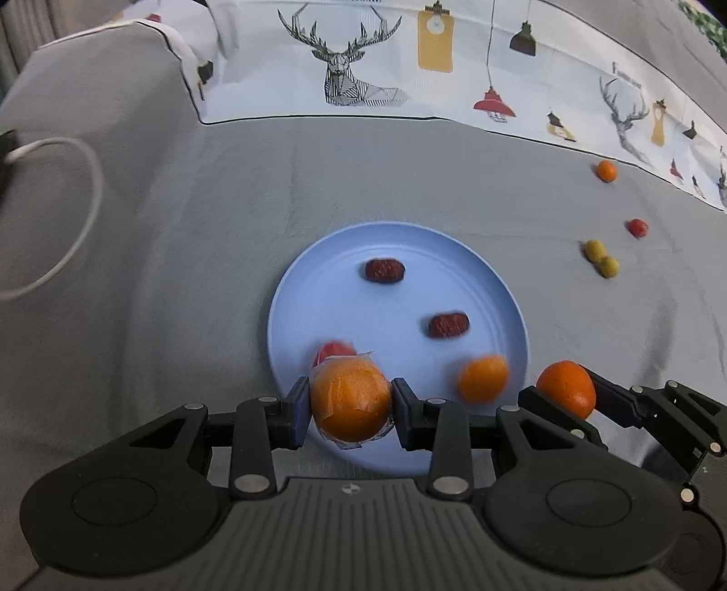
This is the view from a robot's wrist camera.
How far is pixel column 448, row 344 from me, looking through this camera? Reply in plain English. The camera is 255 mm from pixel column 448, row 344.
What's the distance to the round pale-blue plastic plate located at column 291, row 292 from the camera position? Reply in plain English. Depth: 248 mm.
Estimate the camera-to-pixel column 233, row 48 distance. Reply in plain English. Pixel column 233, row 48 sits about 363 mm away.
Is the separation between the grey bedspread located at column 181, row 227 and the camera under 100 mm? No.
